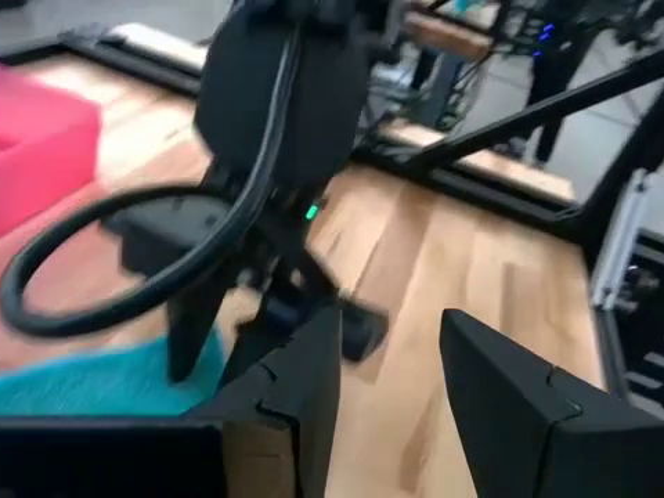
Measured from the camera, is the surface at (523, 375) farther than the surface at (35, 300)? (yes/no) -> no
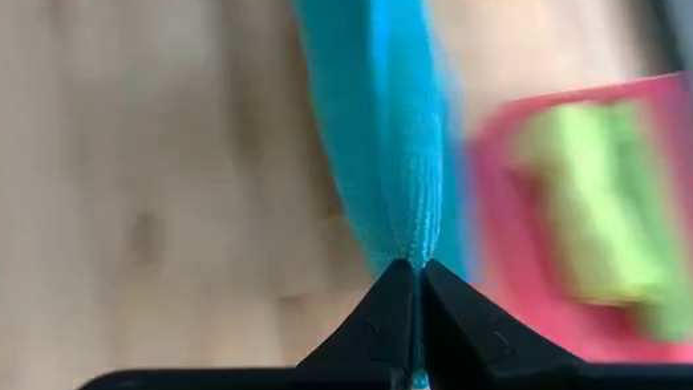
Measured from the camera, is the surface at (566, 72) farther than the surface at (96, 200)? (yes/no) -> yes
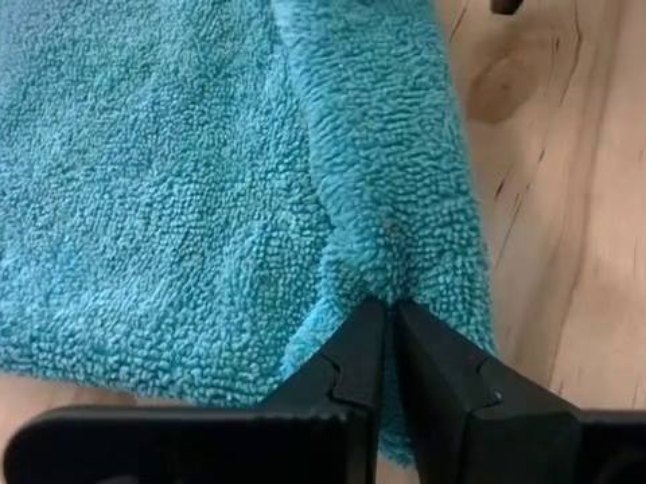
Measured from the camera, is the surface at (444, 227) farther than the surface at (18, 315)? (yes/no) -> no
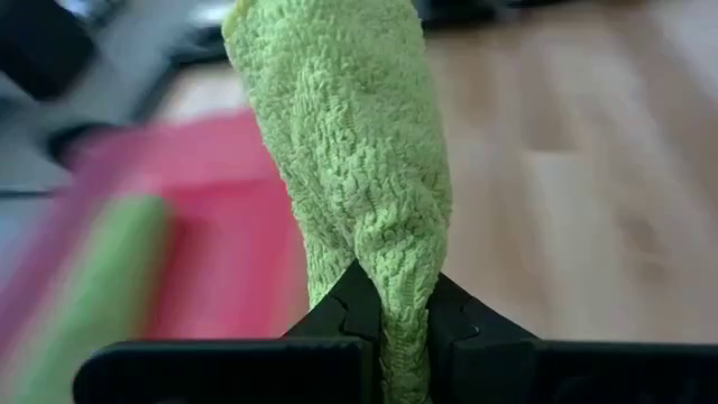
Measured from the camera, is the surface at (392, 130) farther than the surface at (644, 23)? (yes/no) -> no
